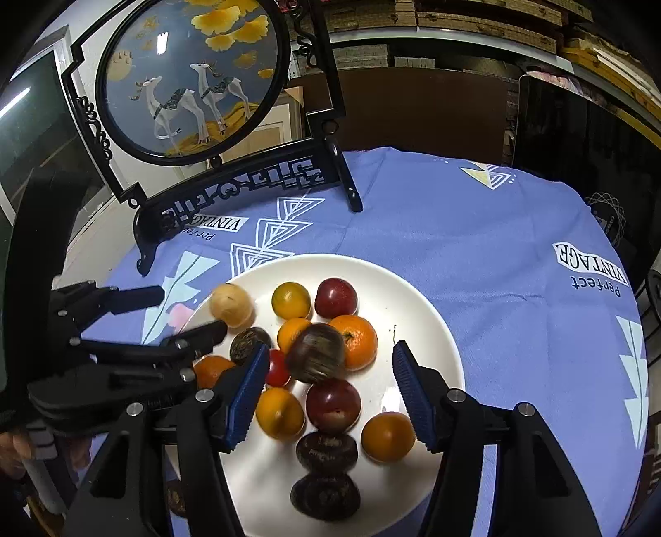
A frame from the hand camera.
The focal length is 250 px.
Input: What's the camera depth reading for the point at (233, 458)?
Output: Close to 16.2 cm.
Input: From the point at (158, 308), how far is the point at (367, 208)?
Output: That's roughly 32.7 cm.
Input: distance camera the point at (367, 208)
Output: Maybe 34.3 cm.
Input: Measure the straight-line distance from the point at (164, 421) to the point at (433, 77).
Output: I get 105.2 cm.
